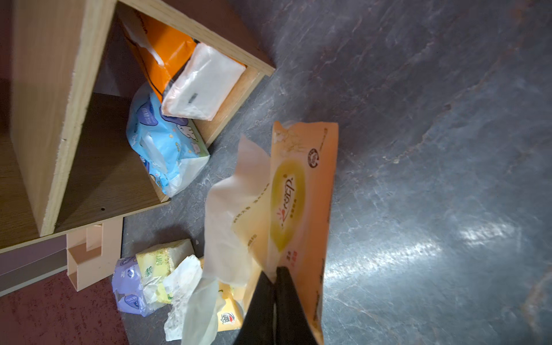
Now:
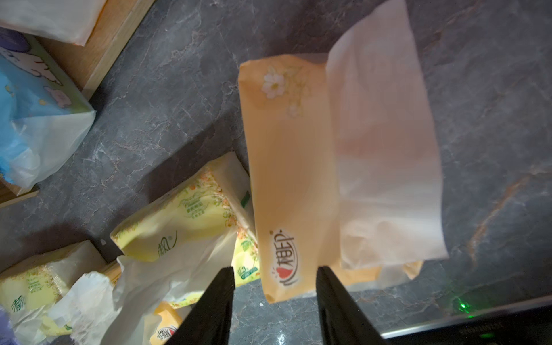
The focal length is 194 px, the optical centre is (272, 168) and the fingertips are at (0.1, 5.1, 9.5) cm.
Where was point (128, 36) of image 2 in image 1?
[233, 114]
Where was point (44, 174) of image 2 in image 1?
[179, 190]
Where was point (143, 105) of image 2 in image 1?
[235, 152]
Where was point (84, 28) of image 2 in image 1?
[213, 112]
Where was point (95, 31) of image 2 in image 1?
[217, 113]
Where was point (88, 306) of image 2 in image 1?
[183, 283]
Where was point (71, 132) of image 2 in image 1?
[197, 167]
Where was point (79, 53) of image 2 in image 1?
[207, 124]
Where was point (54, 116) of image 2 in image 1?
[192, 158]
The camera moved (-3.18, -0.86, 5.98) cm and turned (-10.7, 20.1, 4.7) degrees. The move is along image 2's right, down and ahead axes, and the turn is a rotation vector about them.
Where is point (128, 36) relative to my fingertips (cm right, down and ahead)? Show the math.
Same point in image 1: (233, 114)
Lens distortion: small, but non-square pixels can throw off triangulation
Estimated depth ≈ 15.4 cm
Right of the camera ≈ -11.5 cm
Down from the camera ≈ -9.9 cm
Offset = (right, down, depth) - fingertips = (-11.5, -9.9, 15.4) - (0.1, 5.1, 9.5) = (-11.6, -15.0, 5.9) cm
Between the fingers? no
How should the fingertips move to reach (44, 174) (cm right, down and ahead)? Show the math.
Same point in image 1: (179, 190)
Lens distortion: small
Without the rotation = (179, 190) rotated by (10.7, -20.1, -4.7) degrees = (76, 167)
Shift in x = 76 - 44 = 32 px
Pixels from centre = 76 - 272 = -196 px
Depth = (focal length * move right - pixels from centre * move ahead) / shift = (194 * (-3.18) - (-196) * 5.98) / 32 = (-616.92 - (-1172.08)) / 32 = 555.16 / 32 = 17.3 cm
Right of the camera = (x - centre x) * depth / focal length = (44 - 272) * 17.3 / 194 = -20.3 cm
Down from the camera = (y - centre y) * depth / focal length = (174 - 168) * 17.3 / 194 = 0.5 cm
Offset = (right, down, depth) - fingertips = (-20.3, 0.5, 17.3) - (0.1, 5.1, 9.5) = (-20.4, -4.6, 7.8) cm
Between the fingers? no
